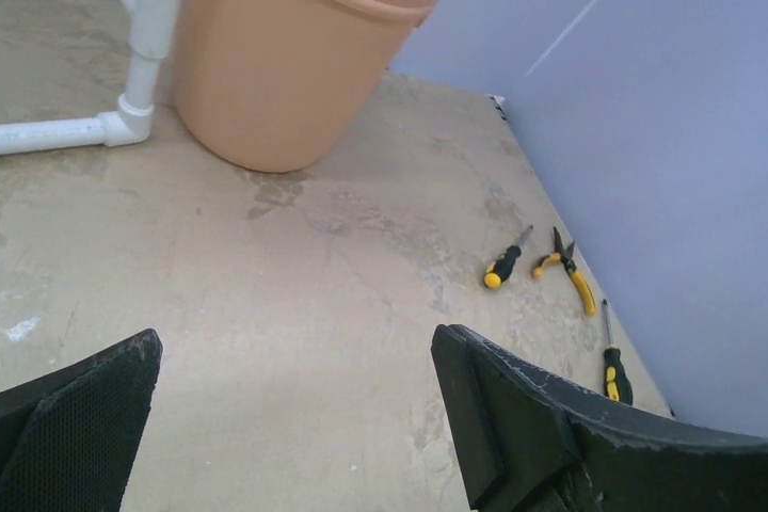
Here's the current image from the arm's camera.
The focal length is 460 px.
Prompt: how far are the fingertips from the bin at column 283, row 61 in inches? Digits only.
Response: 12.3

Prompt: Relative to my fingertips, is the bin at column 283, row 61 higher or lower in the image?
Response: higher

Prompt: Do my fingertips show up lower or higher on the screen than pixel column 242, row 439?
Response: higher

